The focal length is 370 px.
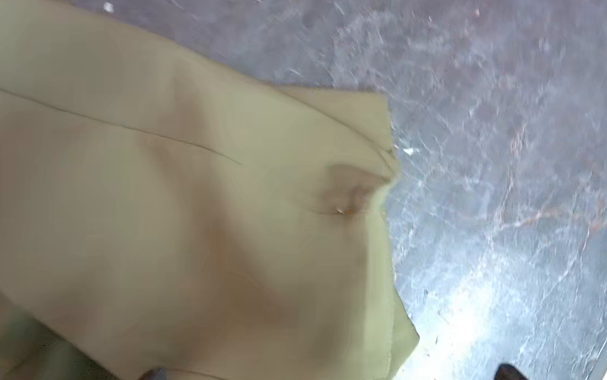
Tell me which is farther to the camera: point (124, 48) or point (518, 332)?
point (518, 332)

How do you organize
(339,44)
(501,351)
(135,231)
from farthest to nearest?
(339,44), (501,351), (135,231)

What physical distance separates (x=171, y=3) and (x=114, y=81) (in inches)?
4.11

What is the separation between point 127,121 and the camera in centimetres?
21.2

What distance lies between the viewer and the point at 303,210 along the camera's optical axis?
198 millimetres

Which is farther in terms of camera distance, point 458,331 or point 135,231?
point 458,331

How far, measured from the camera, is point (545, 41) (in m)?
0.288

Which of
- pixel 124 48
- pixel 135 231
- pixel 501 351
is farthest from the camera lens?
pixel 501 351

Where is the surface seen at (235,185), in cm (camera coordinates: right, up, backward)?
(-3.5, 0.2, -20.2)

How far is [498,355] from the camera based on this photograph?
0.249m

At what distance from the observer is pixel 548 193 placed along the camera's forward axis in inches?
10.53

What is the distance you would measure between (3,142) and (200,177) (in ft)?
0.359

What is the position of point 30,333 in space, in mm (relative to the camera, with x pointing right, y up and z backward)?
(-136, -67, -201)

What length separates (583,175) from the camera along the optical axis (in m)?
0.270

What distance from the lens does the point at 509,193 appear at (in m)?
0.267

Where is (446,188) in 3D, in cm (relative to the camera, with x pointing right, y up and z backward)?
(10.6, 0.1, -26.7)

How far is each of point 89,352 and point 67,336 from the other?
0.014 metres

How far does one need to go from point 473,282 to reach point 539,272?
1.97 inches

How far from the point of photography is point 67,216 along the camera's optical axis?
0.202 meters

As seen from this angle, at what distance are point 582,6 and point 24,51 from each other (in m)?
0.410

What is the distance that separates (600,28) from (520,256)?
7.77 inches

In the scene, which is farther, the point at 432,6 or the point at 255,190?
the point at 432,6

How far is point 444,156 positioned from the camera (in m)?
0.271
